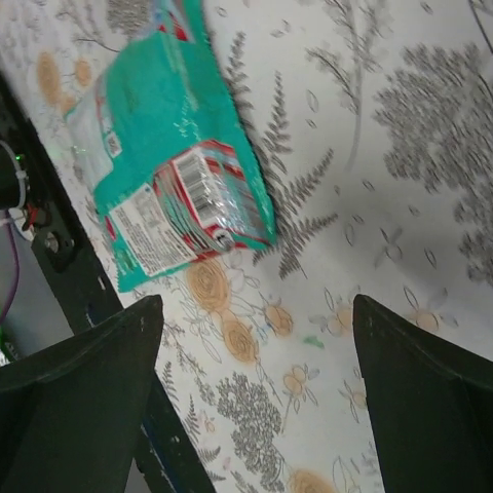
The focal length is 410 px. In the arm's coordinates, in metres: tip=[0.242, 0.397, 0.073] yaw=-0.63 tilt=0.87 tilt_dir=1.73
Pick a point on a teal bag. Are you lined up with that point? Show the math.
Teal bag: pixel (164, 156)
Going straight down, the gripper lands at: (332, 265)
Error right in the picture ≈ -0.082 m
Error up in the picture ≈ 0.048 m
Picture right, in the arm's axes = (cos(yaw), sin(yaw)) = (cos(-0.63), sin(-0.63)) = (0.808, -0.589)
Picture up, in the arm's axes = (-sin(yaw), cos(yaw)) = (0.589, 0.808)
Move = error right × picture right + error up × picture up = -0.082 × (0.808, -0.589) + 0.048 × (0.589, 0.808) = (-0.038, 0.087) m
Target = tip + move = (0.242, 0.397) + (-0.038, 0.087) = (0.204, 0.484) m
Distance to move = √((-0.038)² + 0.087²) = 0.095 m
Lined up (within 0.02 m)? 0.095 ≥ 0.02, so no
